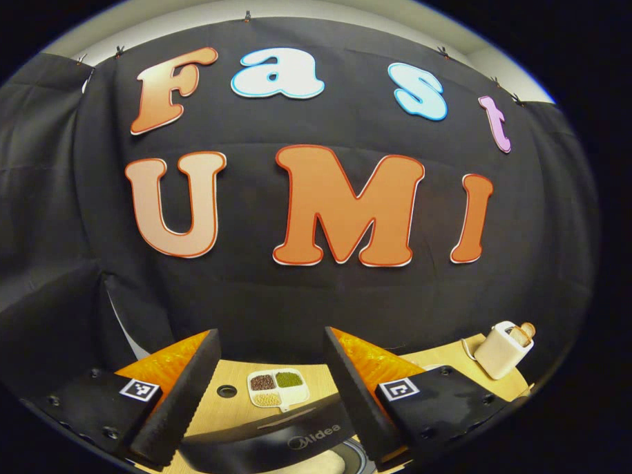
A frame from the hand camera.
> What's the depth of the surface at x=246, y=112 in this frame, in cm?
42.2
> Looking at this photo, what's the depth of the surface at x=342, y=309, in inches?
23.0
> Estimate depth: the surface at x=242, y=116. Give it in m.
0.423
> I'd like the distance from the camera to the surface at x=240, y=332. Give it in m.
0.579
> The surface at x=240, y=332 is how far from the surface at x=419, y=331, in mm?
603
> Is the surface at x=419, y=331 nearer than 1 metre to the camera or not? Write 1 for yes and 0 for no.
1
